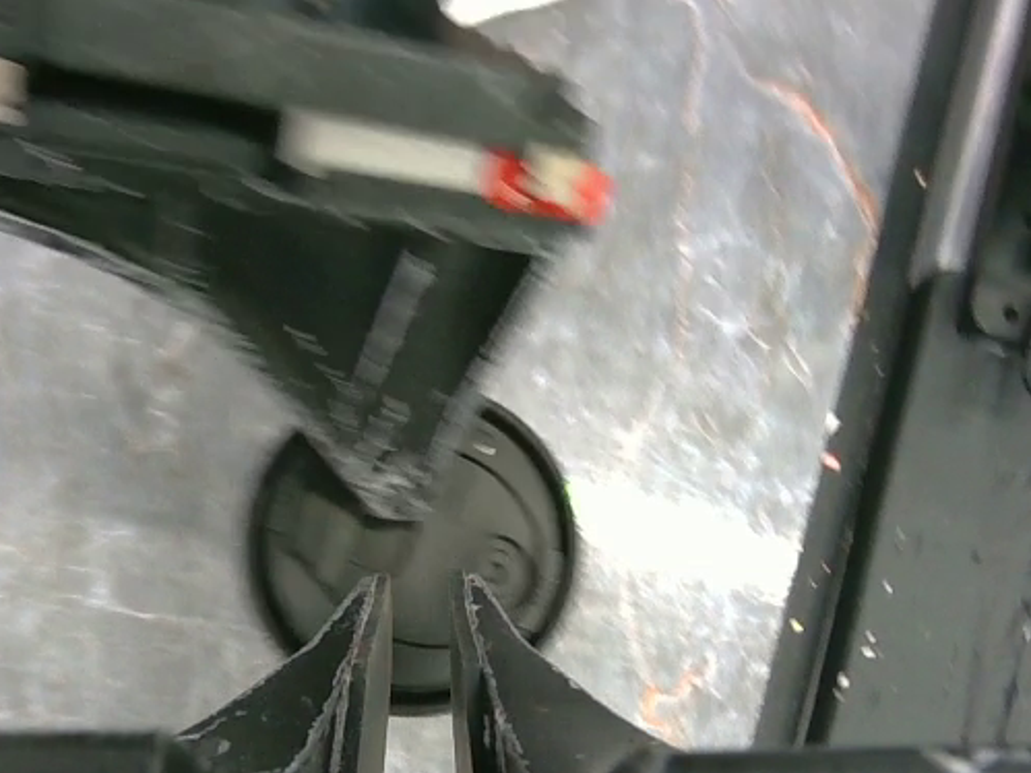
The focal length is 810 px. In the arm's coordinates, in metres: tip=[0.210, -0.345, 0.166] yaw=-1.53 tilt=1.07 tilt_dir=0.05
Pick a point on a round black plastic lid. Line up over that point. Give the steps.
Round black plastic lid: at (501, 526)
Where the gripper would land: (424, 606)
Offset right in the picture ≈ 0.019 m
Offset up in the picture ≈ 0.019 m
Picture right, in the arm's axes = (cos(yaw), sin(yaw)) = (cos(-1.53), sin(-1.53)) = (0.041, -0.999)
Picture up, in the arm's axes = (-sin(yaw), cos(yaw)) = (0.999, 0.041)
Move = offset right × picture right + offset up × picture up = 0.019 × (0.041, -0.999) + 0.019 × (0.999, 0.041) = (0.020, -0.018) m
New position = tip + move = (0.210, -0.345) + (0.020, -0.018) = (0.230, -0.363) m
Distance to move = √(0.020² + (-0.018)²) = 0.027 m
Lined up before moving (within 0.02 m)? 0.027 ≥ 0.02, so no
